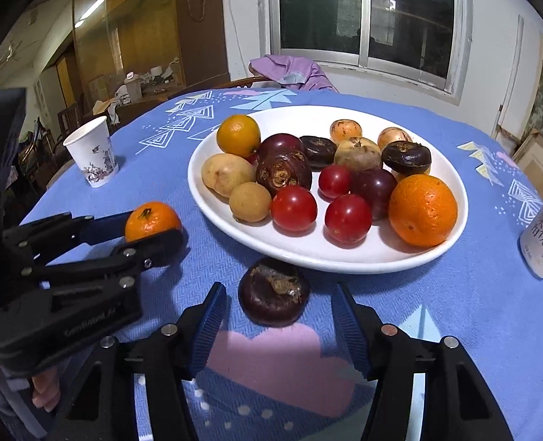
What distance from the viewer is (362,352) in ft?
0.224

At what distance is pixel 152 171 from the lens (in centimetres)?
25.1

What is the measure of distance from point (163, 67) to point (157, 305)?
5.272 ft

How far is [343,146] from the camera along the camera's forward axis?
7.10 inches

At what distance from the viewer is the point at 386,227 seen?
15.5 centimetres

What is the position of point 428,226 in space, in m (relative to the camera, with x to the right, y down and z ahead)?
(0.089, 0.003, 0.106)

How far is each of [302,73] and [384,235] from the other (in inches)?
37.36

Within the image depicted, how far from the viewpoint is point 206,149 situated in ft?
0.670

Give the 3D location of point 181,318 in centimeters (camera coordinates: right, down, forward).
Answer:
(-3.9, 4.1, 8.4)

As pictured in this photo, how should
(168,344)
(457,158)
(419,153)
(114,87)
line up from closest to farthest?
(168,344), (419,153), (457,158), (114,87)

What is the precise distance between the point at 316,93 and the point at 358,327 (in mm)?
450

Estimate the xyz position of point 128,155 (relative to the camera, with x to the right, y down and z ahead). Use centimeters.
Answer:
(-23.4, -10.8, 30.0)

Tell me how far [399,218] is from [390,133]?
0.450ft

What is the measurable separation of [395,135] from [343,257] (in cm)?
15.8

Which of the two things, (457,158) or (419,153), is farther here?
(457,158)

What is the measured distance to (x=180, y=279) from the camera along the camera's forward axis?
0.474 ft

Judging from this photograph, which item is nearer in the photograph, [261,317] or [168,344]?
[168,344]

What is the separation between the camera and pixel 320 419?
0.261 feet

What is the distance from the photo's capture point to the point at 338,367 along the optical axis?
0.327 feet

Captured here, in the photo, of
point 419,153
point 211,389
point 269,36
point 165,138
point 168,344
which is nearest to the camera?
point 168,344

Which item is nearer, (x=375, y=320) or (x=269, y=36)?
(x=375, y=320)

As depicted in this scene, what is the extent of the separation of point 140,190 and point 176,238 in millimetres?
130

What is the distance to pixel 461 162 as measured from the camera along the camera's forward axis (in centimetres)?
23.7
